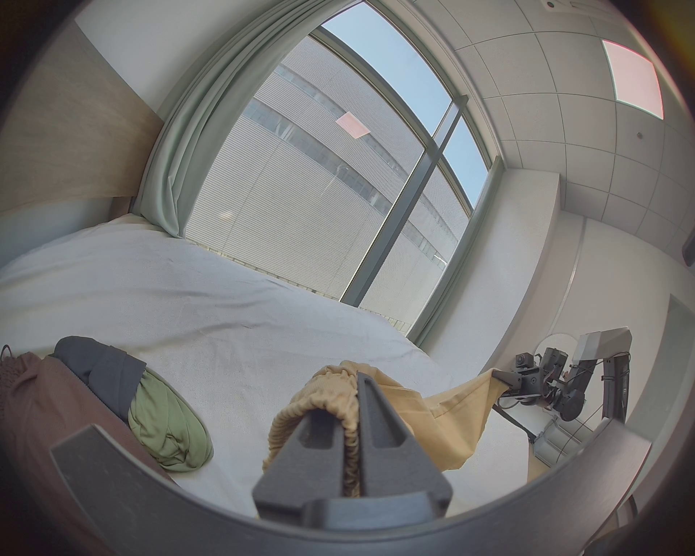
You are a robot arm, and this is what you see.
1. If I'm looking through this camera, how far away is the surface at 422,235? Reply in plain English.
The camera depth at the surface at 422,235 is 69.0 inches.
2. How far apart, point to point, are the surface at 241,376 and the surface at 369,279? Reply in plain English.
The surface at 241,376 and the surface at 369,279 sit about 50.1 inches from each other.
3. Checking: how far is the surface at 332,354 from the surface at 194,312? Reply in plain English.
The surface at 194,312 lies at a distance from the surface at 332,354 of about 17.6 inches.
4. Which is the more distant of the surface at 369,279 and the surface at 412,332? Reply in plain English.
Between the surface at 369,279 and the surface at 412,332, the more distant from the lens is the surface at 412,332.
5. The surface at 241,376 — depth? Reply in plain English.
Looking through the camera, the surface at 241,376 is about 13.0 inches away.
